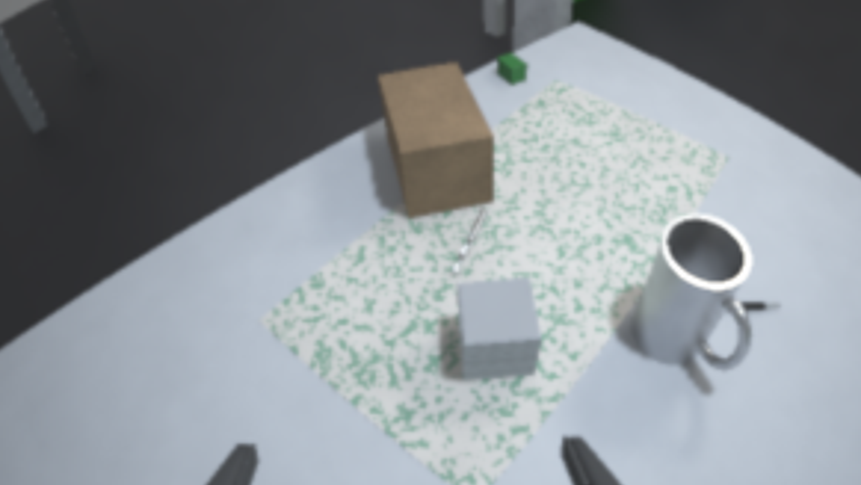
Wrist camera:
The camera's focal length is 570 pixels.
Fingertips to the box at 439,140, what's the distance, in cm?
I estimate 40.3cm.
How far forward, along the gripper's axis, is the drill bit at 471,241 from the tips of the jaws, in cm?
39.9cm along the approach axis.
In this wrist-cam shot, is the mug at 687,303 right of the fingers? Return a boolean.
True
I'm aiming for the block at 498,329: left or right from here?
The block at 498,329? right.
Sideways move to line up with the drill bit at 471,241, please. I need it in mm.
About 62mm to the right, I think.
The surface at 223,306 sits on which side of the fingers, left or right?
It's left for the surface at 223,306.
